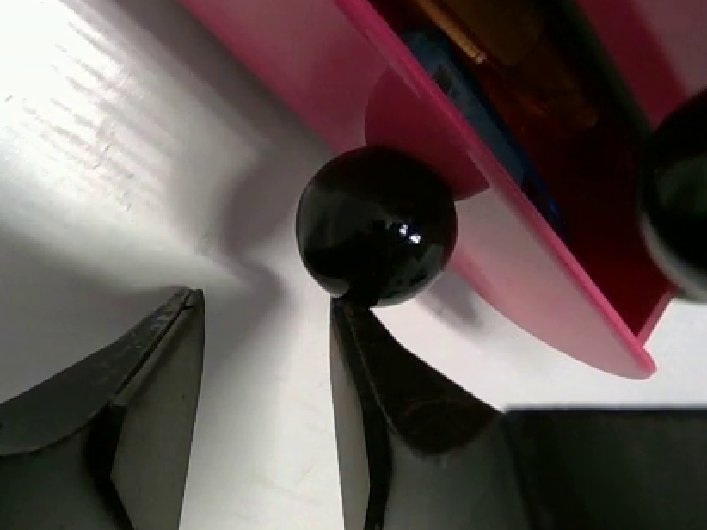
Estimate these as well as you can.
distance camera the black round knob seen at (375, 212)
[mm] 123 mm.
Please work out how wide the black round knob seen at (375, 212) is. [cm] 3.1 cm.
